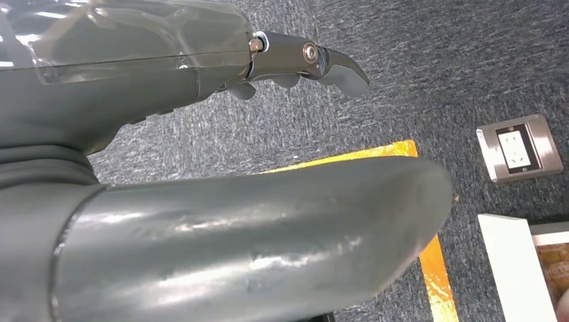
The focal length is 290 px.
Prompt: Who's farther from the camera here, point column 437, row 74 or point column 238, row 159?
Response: Point column 238, row 159

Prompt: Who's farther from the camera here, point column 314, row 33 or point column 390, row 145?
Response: Point column 314, row 33

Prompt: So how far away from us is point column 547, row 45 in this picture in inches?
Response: 22.5 in

